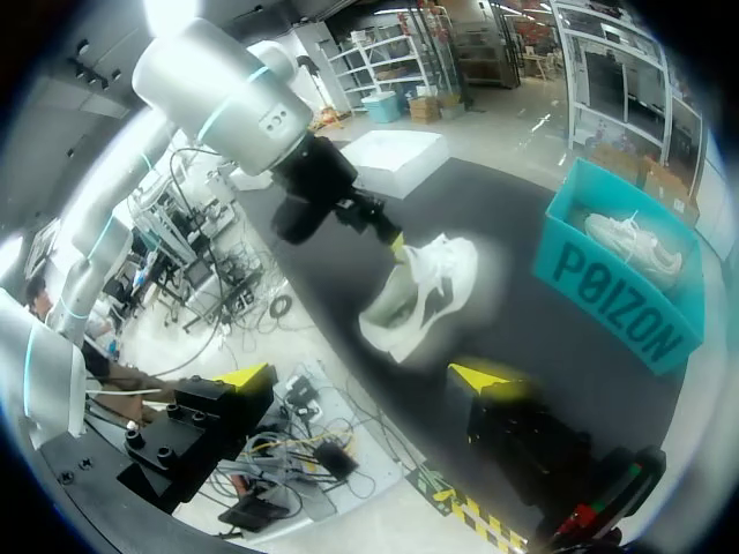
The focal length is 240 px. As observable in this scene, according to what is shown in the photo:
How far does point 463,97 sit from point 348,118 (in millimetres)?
2444

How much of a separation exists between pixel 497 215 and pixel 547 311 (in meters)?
0.286

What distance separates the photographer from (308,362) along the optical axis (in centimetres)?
124.6

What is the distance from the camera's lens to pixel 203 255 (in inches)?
82.78

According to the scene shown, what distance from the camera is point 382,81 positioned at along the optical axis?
10.081ft

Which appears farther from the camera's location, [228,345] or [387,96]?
[387,96]

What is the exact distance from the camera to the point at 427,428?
335 mm

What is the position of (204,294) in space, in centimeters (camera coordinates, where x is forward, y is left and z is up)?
(178.9, 135.0, -14.1)

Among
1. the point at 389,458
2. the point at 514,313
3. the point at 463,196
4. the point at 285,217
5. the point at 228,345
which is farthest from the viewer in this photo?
the point at 228,345

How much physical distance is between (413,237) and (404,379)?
13.62 inches

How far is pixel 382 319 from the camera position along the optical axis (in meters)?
0.426

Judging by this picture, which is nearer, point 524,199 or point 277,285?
point 524,199

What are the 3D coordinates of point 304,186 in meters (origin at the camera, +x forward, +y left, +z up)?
(0.238, 0.060, 0.097)

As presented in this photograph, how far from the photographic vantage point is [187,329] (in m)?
2.025

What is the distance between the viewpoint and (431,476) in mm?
773

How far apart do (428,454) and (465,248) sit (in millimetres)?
383

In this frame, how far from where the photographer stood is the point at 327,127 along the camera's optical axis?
168.43 inches

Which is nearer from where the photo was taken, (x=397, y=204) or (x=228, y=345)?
(x=397, y=204)

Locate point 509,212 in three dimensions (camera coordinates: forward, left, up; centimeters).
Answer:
(53.0, -38.1, 16.9)

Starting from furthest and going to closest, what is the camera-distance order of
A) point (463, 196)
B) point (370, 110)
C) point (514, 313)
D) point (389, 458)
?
point (370, 110), point (389, 458), point (463, 196), point (514, 313)

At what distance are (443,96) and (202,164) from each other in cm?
393.6

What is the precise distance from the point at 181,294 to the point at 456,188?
3087mm

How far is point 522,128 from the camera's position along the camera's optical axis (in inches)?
81.46
